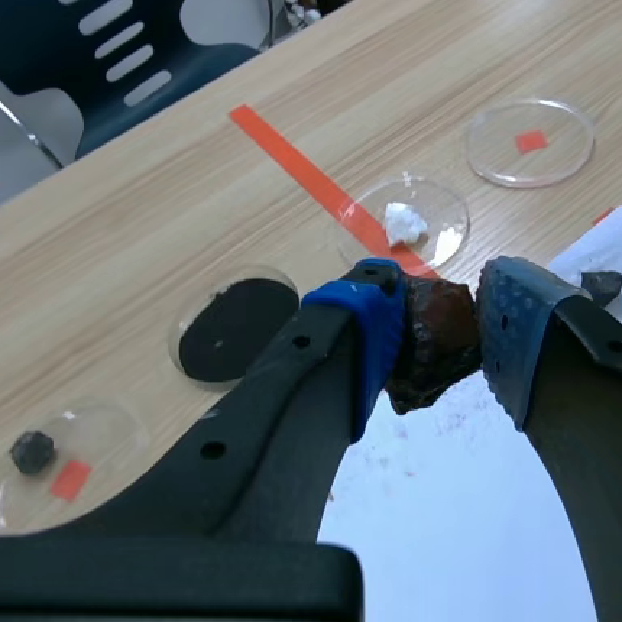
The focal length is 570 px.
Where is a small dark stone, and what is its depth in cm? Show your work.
Position in the image: (32, 449)
Edge pixels: (19, 437), (46, 465)
Size in pixels = √((46 − 19)² + (465 − 437)²) = 39 px
Physical size ≈ 2.3 cm
Depth = focal length × physical size ÷ size in pixels = 570 × 2.3 ÷ 39 = 33.6 cm
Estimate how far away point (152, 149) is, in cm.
51.1
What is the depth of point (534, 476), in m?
0.280
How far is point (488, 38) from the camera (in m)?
0.511
